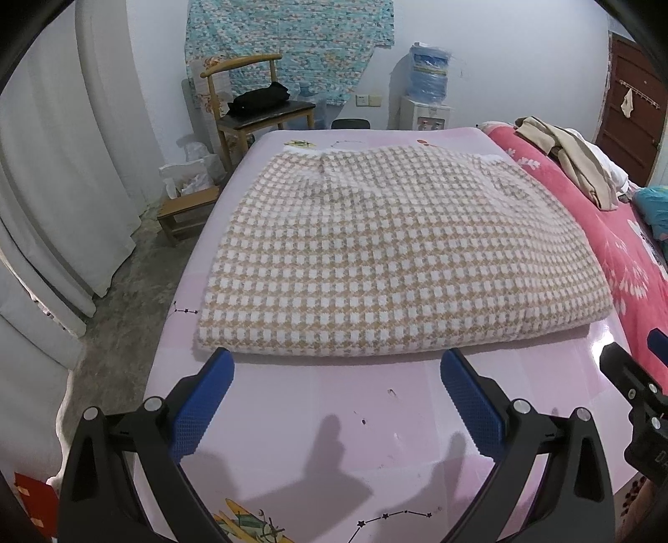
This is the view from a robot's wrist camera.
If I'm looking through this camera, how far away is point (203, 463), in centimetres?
14.8

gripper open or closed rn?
Open

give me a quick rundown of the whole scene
A folded checked blanket lies on a pale pink covered surface, with black gripper fingers with blue pads in the foreground. A wooden chair with a black item on it and a water dispenser stand behind, near a teal patterned cloth on the wall. A pink patterned bed with clothes on it is to the right, and white curtains hang on the left.

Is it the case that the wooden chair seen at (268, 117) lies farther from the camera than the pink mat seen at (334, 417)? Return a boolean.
True

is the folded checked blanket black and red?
No, it's beige and white.

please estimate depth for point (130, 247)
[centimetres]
100.4

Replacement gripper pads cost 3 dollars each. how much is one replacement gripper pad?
3 dollars

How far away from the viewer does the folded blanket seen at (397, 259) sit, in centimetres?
20.7

